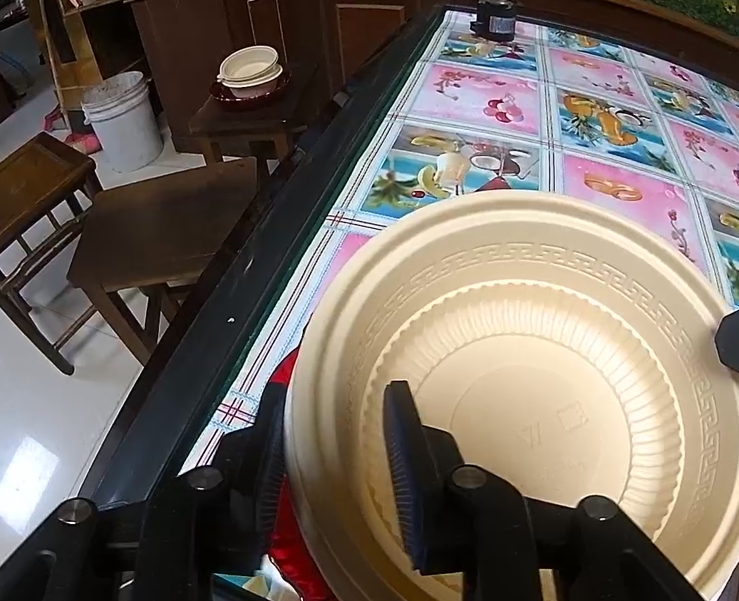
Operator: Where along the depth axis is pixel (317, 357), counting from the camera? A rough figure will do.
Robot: Its depth is about 11 centimeters.
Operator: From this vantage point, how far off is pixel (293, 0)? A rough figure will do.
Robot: Roughly 119 centimeters.
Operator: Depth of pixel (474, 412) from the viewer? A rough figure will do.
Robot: Estimated at 14 centimeters.
